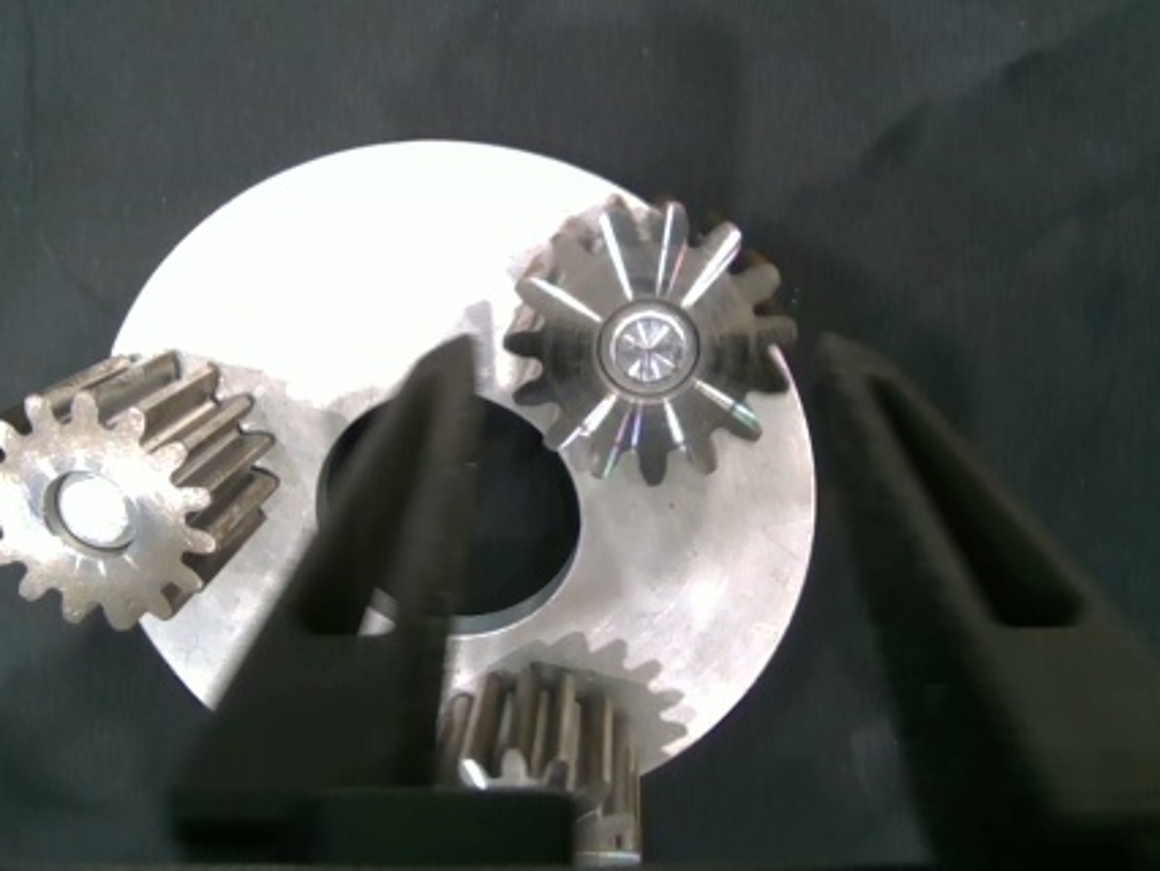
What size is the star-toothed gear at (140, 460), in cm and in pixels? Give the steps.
Real size ≈ 4.5 cm
Edges: (24, 576), (217, 384)
Size in the image = √((217 - 24)² + (576 - 384)²) = 272 px
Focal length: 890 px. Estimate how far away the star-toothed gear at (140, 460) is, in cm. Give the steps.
Distance = focal length × real size / size in the image = 890 × 4.5 / 272 = 14.7 cm
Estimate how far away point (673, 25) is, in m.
0.15
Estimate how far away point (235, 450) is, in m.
0.15
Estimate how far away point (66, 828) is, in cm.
20.4
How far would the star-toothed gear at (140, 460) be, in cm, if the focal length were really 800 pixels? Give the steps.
Distance = focal length × real size / size in the image = 800 × 4.5 / 272 = 13.2 cm
